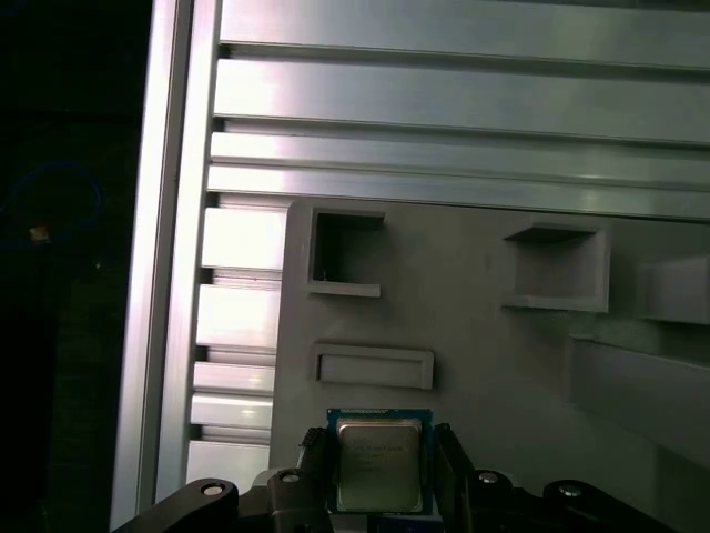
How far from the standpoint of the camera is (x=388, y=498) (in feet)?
0.488

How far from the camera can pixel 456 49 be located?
232mm

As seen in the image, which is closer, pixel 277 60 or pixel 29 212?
pixel 277 60

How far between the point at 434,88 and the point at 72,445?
1.260 m

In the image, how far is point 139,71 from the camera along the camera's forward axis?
1126 mm

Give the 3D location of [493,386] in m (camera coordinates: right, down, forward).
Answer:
(0.068, 0.057, 0.216)

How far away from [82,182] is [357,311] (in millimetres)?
1179

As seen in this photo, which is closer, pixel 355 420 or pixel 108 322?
pixel 355 420

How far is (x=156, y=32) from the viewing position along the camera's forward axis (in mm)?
235

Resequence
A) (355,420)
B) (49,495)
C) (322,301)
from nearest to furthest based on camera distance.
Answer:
(355,420) → (322,301) → (49,495)

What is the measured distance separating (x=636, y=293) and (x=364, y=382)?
0.469 feet

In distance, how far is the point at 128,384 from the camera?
0.226m

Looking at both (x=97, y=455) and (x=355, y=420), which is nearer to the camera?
(x=355, y=420)

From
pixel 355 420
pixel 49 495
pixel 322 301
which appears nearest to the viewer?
pixel 355 420

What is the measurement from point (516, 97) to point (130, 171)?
1.128 m

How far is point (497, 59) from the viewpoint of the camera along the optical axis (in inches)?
9.14

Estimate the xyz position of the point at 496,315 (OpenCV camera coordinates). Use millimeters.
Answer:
(70, 22, 218)

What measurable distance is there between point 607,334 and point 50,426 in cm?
130.1

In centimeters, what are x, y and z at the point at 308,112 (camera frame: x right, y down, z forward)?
(-2.5, -8.4, 23.2)

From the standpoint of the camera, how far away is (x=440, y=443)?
5.45 inches

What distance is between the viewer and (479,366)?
0.217 metres

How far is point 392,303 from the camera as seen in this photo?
0.219 m

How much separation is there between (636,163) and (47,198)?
1.311 m
